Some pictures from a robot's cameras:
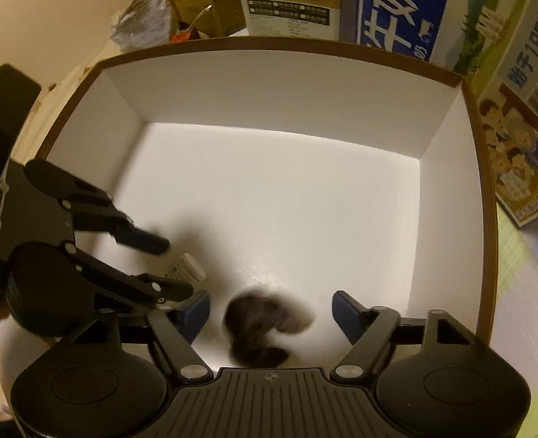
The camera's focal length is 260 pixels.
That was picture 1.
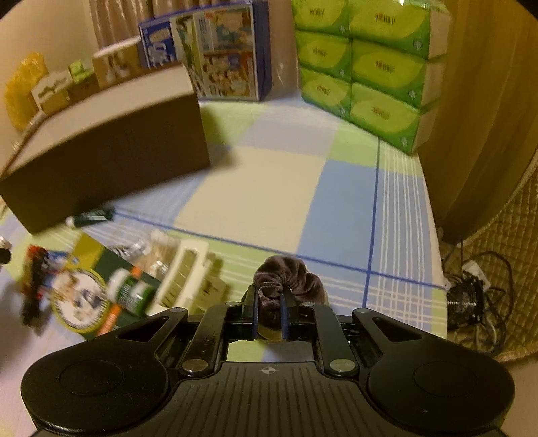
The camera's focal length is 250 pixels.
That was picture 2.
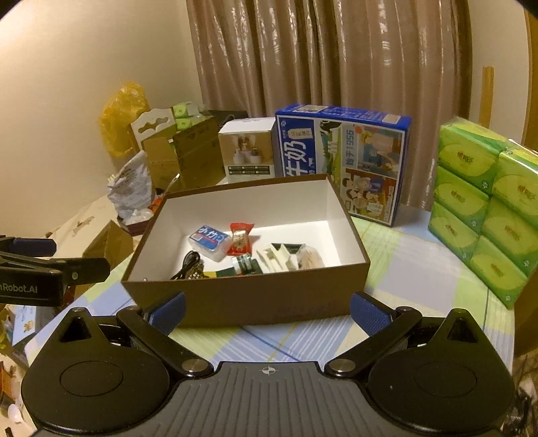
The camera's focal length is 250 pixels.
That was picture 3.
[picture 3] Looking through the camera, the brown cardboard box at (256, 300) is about 13 inches away.
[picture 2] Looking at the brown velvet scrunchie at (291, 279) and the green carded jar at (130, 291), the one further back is the green carded jar.
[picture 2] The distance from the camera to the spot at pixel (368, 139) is 15 inches.
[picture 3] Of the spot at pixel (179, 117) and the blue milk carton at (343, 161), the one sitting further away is the spot at pixel (179, 117).
